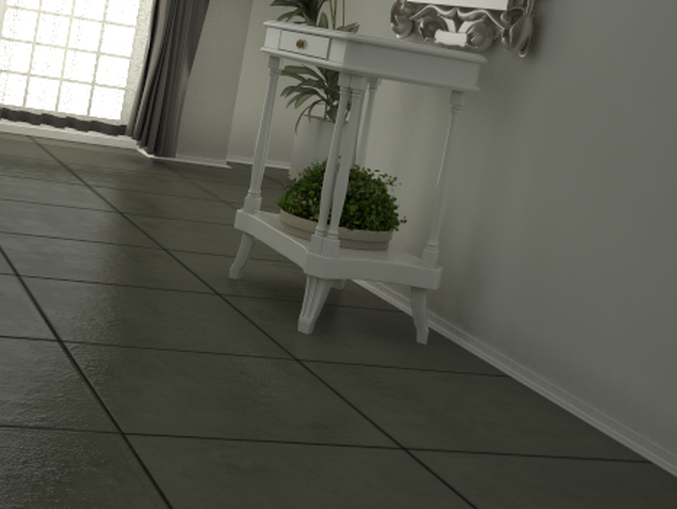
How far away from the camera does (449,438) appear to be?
9.16 feet

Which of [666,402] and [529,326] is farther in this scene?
[529,326]

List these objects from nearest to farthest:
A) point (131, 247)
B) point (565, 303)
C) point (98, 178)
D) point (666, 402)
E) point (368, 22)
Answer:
point (666, 402) → point (565, 303) → point (131, 247) → point (98, 178) → point (368, 22)

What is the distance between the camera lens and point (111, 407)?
2547 millimetres

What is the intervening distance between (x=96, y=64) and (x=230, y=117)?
0.82m

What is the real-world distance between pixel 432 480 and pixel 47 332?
100 cm

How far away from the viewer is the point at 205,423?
257cm

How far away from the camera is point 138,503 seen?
83.0 inches

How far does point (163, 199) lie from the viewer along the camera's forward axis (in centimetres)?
531

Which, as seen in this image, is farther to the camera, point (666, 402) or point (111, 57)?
point (111, 57)

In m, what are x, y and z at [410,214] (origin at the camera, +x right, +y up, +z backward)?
(0.22, 0.13, -4.06)

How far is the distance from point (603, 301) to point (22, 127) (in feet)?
13.9

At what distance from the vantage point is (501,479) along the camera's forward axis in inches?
102

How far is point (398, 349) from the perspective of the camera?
3.49 m

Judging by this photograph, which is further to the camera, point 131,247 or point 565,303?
point 131,247

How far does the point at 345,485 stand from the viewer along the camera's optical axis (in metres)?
2.39

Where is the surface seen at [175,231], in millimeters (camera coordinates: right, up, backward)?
(-586, 79, -4614)

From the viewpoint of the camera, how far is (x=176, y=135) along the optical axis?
6.53 metres

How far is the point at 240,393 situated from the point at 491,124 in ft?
4.13

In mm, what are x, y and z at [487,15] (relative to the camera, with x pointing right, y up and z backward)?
(425, 676, -3630)

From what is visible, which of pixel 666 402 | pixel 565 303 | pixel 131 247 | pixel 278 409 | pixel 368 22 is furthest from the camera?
pixel 368 22

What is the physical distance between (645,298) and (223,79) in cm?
409

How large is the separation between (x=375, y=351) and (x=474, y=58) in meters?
0.82
